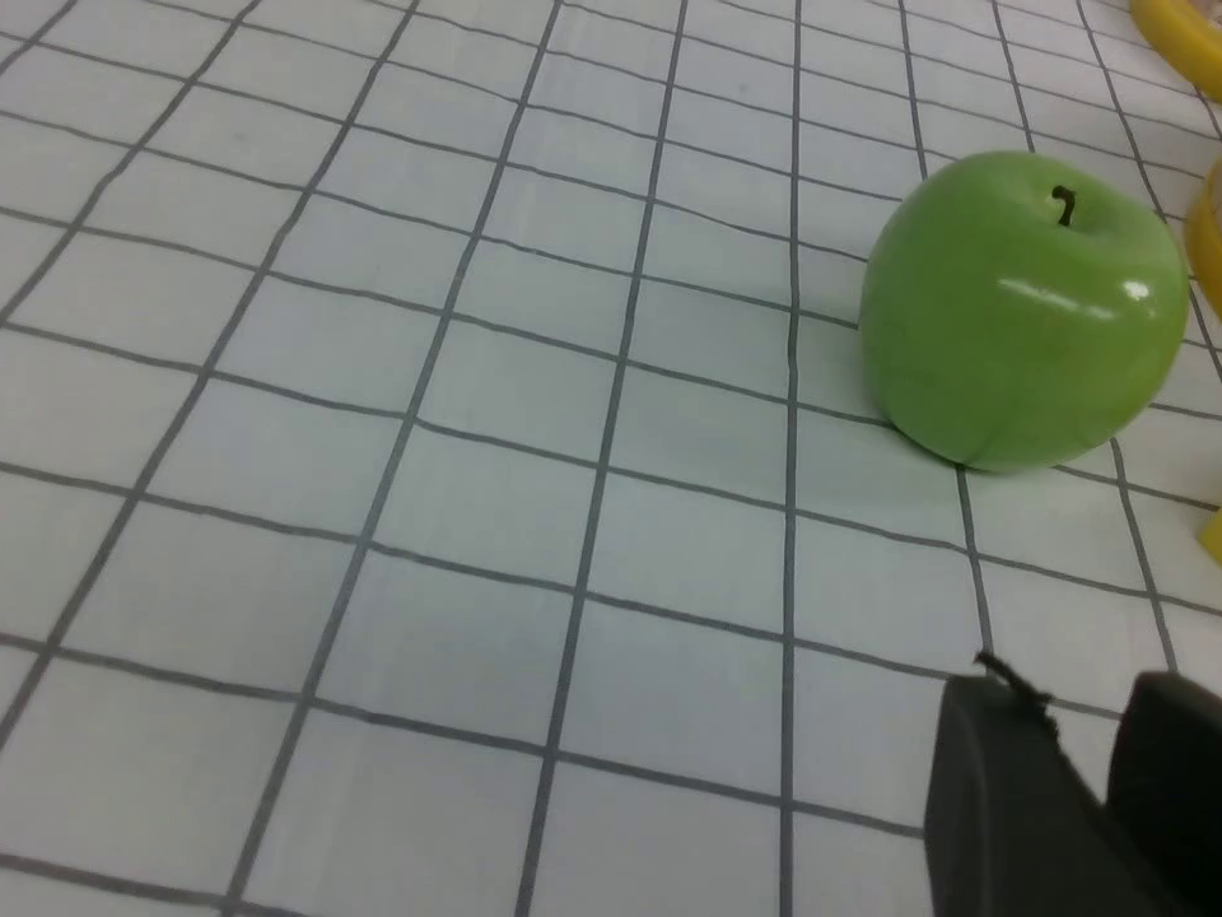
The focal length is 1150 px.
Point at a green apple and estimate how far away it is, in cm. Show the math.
Location: (1027, 275)
Edge pixels: (874, 248), (1160, 385)
Size in the image = sqrt((1160 - 874)**2 + (385 - 248)**2) = 317 px
Real size ~ 7.9 cm
Depth = focal length * real size / size in the image = 1150 * 7.9 / 317 = 28.7 cm
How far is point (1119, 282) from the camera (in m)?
0.271
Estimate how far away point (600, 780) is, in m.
0.227
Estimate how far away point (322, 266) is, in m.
0.312
